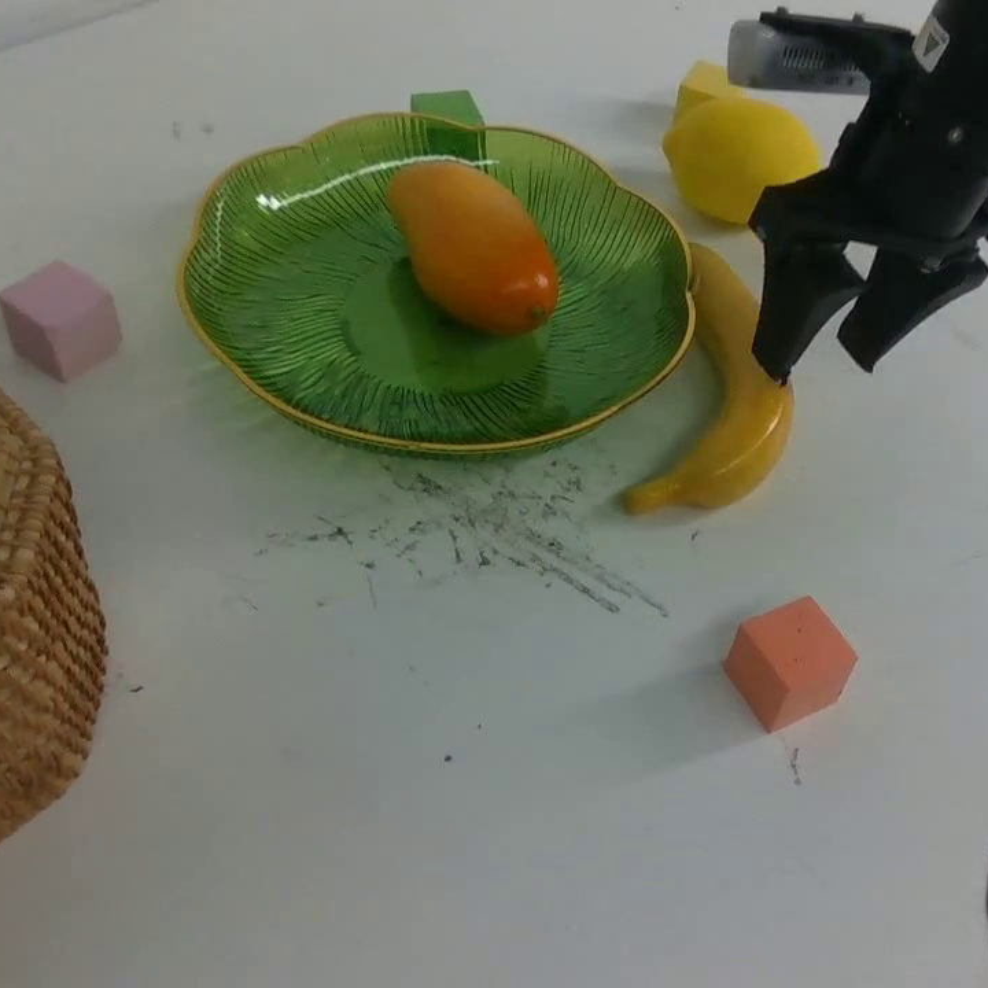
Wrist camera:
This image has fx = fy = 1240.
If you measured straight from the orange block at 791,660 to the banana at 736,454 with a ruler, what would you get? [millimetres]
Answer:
112 mm
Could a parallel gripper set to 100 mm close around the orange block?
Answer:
yep
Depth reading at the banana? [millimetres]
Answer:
566 mm
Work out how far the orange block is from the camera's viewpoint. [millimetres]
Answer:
495 mm
